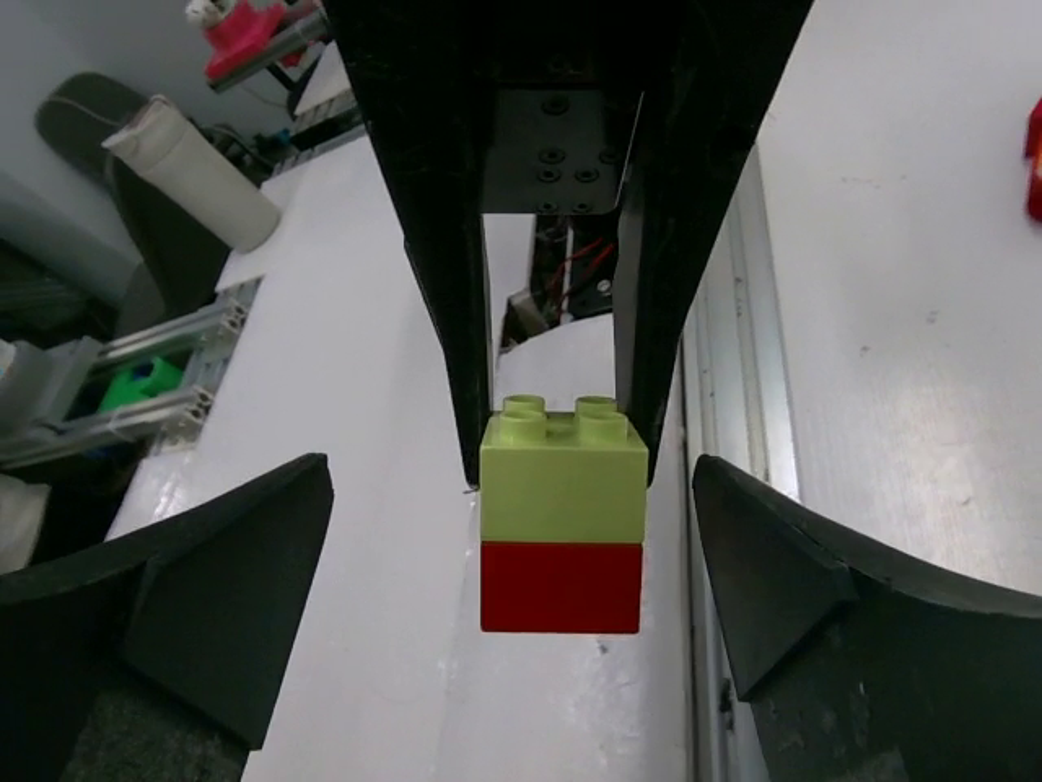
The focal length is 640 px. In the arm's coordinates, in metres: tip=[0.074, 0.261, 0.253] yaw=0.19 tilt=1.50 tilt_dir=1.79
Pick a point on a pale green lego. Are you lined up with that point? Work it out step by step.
Pale green lego: pixel (562, 473)
Going straight down, the gripper lands at: (736, 671)
Error right in the picture ≈ 0.022 m (measured parallel to the ground, though from here the point appears left of the landing spot)
Error up in the picture ≈ -0.014 m (measured parallel to the ground, though from here the point appears above the landing spot)
Picture right, in the arm's axes = (cos(yaw), sin(yaw)) = (cos(0.19), sin(0.19)) = (0.982, 0.189)
Picture up, in the arm's axes = (-sin(yaw), cos(yaw)) = (-0.189, 0.982)
Move = error right × picture right + error up × picture up = 0.022 × (0.982, 0.189) + (-0.014) × (-0.189, 0.982) = (0.024, -0.010) m
New position = tip + move = (0.074, 0.261) + (0.024, -0.010) = (0.098, 0.251) m
Length of the move = √(0.024² + (-0.010)²) = 0.026 m
Lined up (within 0.02 m)? 0.026 ≥ 0.02, so no
